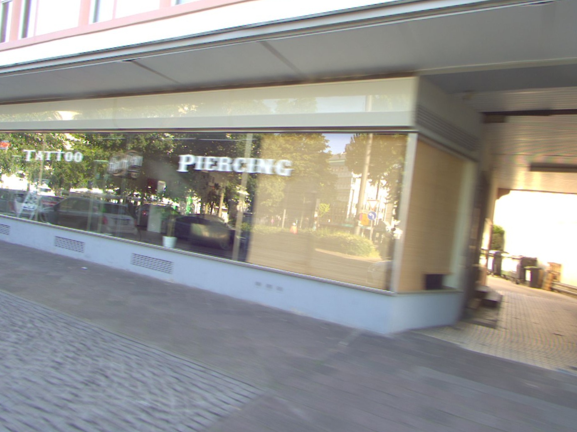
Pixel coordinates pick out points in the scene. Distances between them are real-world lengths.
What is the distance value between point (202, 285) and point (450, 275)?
14.3 ft

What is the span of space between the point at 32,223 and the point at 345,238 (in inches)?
323

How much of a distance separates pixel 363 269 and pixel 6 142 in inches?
507

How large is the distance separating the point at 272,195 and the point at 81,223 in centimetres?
842

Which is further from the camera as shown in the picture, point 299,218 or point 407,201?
point 299,218

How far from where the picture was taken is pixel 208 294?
275 inches

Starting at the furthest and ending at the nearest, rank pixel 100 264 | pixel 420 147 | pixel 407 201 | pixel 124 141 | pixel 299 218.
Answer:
pixel 124 141
pixel 100 264
pixel 299 218
pixel 420 147
pixel 407 201

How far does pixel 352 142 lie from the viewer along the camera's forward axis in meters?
6.33

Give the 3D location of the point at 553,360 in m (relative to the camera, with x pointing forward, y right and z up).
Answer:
(5.66, 3.55, -1.87)

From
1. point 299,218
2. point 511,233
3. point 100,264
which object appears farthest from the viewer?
point 511,233

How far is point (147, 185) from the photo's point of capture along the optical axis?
18.4m

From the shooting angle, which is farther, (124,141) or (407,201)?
(124,141)

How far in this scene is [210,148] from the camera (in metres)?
14.2

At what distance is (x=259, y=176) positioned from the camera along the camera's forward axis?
7038mm

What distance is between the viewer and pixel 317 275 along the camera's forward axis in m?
6.30

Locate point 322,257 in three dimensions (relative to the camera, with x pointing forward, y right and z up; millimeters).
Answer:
(6278, 511, -606)

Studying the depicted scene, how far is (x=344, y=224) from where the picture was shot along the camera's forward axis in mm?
6126

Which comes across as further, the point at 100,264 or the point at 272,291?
the point at 100,264

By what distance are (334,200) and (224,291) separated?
245 centimetres

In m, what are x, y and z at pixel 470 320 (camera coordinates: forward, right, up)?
(7.84, 3.41, -1.90)

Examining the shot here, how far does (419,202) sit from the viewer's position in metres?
6.19

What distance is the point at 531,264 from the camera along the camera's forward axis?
19.6 m

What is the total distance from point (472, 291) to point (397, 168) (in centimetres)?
391
